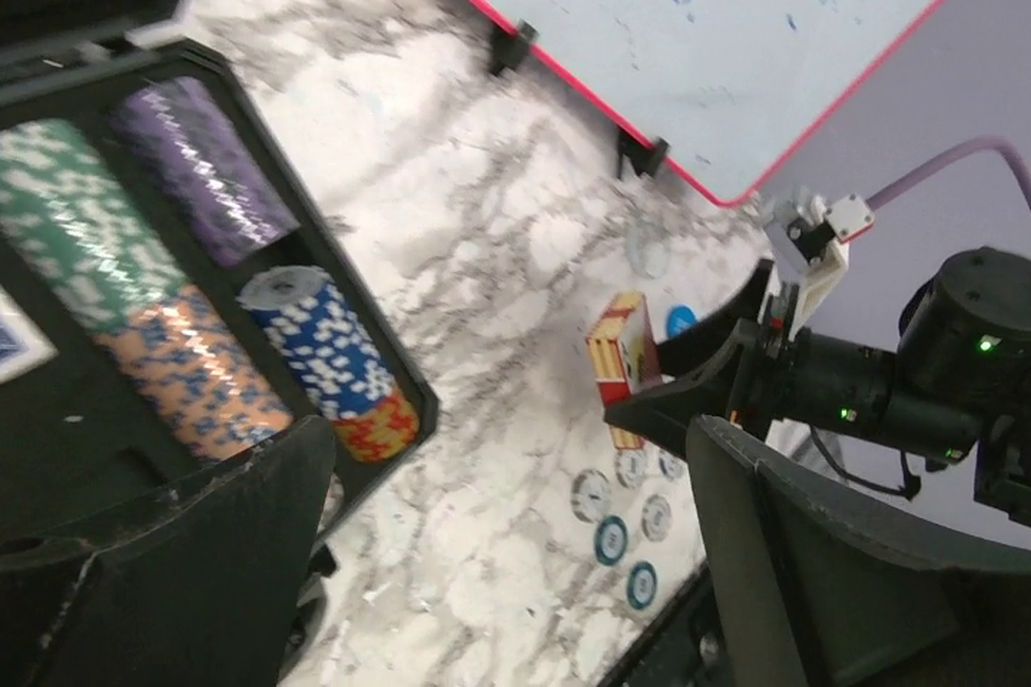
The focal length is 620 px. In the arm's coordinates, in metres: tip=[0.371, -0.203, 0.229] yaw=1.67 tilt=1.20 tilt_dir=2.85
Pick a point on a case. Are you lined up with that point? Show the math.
Case: at (33, 60)
Going straight down, the gripper lands at: (212, 442)
Offset right in the image ≈ -0.088 m
Offset up in the image ≈ 0.130 m
Image right, in the arm's axes = (cos(yaw), sin(yaw)) = (cos(1.67), sin(1.67)) = (-0.099, 0.995)
Image up, in the arm's axes = (-sin(yaw), cos(yaw)) = (-0.995, -0.099)
Move = offset right * image right + offset up * image up = -0.088 * (-0.099, 0.995) + 0.130 * (-0.995, -0.099) = (-0.121, -0.100) m
New position = tip + move = (0.371, -0.203) + (-0.121, -0.100) = (0.250, -0.303) m
Distance to move = sqrt((-0.121)^2 + (-0.100)^2) = 0.157 m
Lined up (within 0.02 m)? 0.157 >= 0.02, so no
